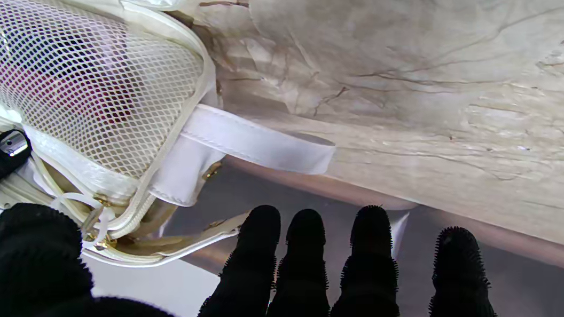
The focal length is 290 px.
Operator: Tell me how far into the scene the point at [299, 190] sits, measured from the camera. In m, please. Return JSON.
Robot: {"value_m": 0.508}
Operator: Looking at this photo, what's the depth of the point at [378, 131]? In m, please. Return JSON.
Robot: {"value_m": 0.229}
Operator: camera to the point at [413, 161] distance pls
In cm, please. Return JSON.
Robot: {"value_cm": 27.0}
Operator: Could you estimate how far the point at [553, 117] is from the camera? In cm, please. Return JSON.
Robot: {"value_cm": 13.5}
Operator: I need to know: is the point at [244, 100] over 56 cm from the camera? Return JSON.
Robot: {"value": false}
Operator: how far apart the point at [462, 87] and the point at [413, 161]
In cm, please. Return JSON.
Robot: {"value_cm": 14.2}
